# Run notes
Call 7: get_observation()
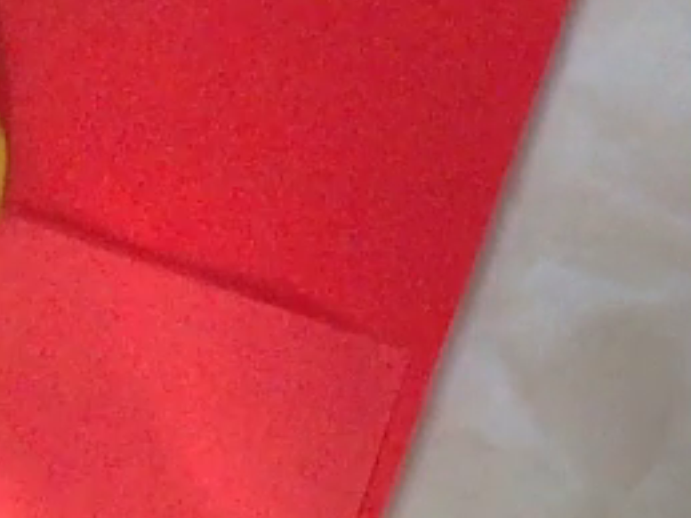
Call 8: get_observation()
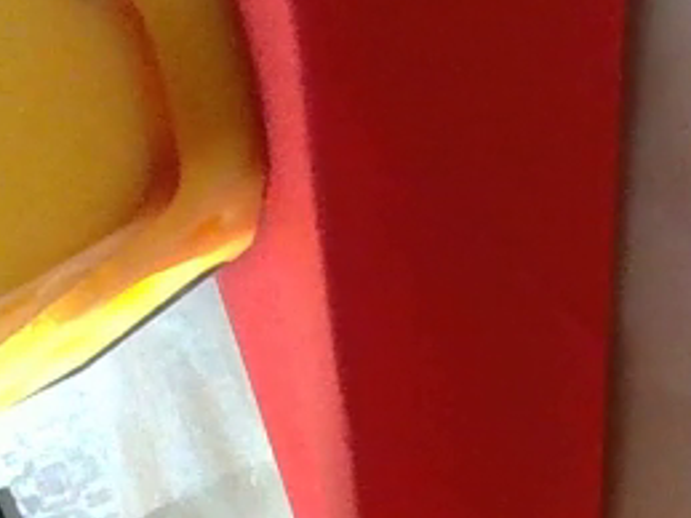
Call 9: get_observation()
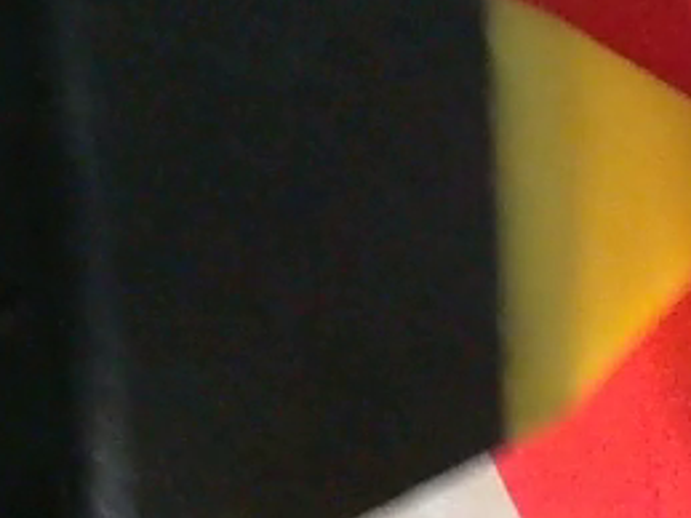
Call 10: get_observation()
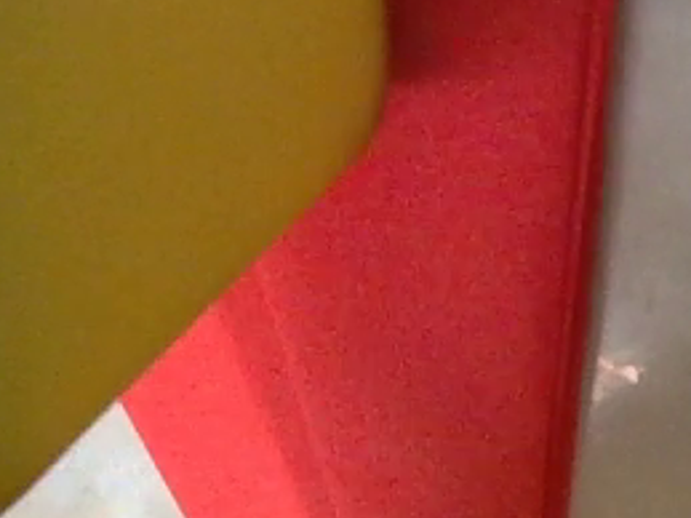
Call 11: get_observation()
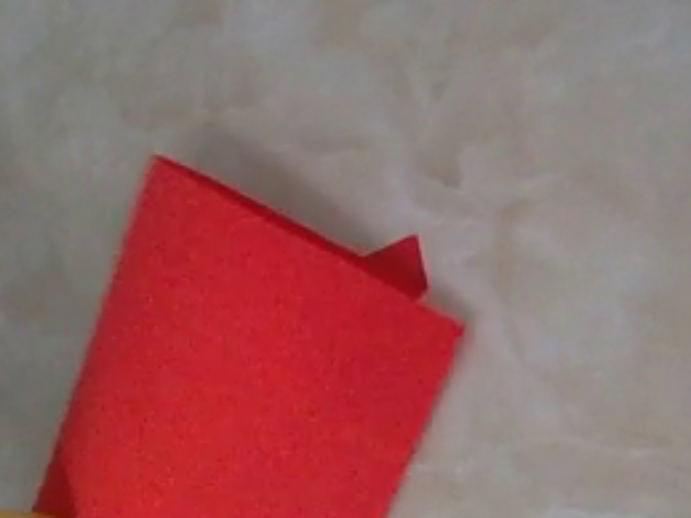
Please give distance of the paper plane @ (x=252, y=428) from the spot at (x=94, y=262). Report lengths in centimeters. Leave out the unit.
8.8

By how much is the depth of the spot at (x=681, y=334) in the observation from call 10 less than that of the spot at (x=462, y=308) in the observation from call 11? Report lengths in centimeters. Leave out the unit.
16.0

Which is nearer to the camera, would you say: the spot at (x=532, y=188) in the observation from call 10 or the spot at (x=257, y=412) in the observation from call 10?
spot at (x=532, y=188) in the observation from call 10

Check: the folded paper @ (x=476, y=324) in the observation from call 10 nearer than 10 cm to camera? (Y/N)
Y

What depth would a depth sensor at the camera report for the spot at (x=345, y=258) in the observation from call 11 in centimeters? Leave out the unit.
23.7

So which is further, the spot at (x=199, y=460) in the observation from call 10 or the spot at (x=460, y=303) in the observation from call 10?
spot at (x=199, y=460) in the observation from call 10

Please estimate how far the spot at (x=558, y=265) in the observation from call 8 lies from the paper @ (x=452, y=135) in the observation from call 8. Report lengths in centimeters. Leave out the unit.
1.1

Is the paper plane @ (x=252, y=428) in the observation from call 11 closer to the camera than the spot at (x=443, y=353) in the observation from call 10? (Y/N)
N

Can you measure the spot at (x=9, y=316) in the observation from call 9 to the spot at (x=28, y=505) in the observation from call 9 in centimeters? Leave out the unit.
1.6

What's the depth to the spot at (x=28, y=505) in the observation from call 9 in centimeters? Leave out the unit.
8.4

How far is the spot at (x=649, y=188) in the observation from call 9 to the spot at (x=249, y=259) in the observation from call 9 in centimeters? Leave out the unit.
3.9

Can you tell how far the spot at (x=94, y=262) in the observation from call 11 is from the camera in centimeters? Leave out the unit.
30.6

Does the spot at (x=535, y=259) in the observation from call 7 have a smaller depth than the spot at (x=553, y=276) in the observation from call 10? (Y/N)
N

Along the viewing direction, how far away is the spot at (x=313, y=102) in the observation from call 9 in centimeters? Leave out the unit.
7.6

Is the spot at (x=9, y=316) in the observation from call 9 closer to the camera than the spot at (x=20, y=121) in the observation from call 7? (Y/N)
Y

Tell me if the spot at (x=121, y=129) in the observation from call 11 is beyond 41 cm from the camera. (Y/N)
N

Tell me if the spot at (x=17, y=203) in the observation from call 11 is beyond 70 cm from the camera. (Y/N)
N

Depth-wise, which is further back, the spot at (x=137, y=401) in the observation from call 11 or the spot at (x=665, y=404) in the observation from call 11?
spot at (x=137, y=401) in the observation from call 11

